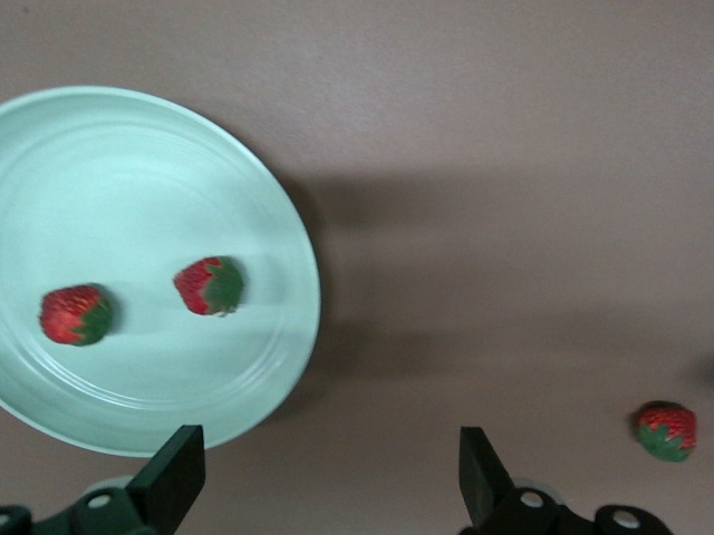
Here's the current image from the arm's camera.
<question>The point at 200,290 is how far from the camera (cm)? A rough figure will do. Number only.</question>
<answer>22</answer>
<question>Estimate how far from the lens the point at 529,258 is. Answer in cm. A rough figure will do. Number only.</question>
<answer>25</answer>
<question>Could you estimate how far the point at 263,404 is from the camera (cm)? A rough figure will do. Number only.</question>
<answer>24</answer>
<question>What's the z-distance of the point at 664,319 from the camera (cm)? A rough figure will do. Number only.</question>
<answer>26</answer>
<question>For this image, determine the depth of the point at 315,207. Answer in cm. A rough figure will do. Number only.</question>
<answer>24</answer>
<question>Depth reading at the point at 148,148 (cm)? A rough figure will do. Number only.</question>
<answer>22</answer>
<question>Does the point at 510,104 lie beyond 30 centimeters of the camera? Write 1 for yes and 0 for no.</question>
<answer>0</answer>
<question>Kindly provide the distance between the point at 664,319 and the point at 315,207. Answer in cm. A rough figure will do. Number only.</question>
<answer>22</answer>
